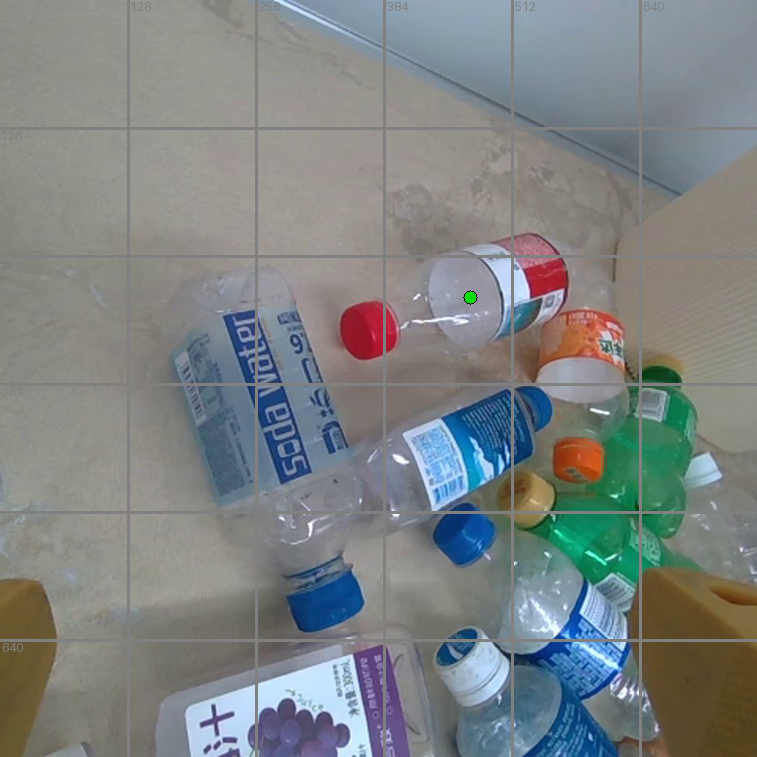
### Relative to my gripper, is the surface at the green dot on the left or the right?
The surface at the green dot? right.

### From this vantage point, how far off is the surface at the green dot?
About 360mm.

